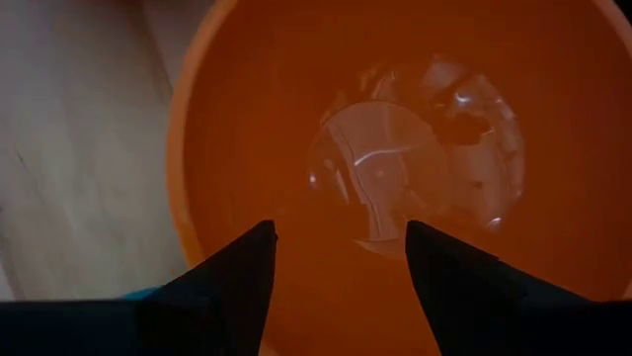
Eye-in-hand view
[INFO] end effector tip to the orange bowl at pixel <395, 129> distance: 5 inches
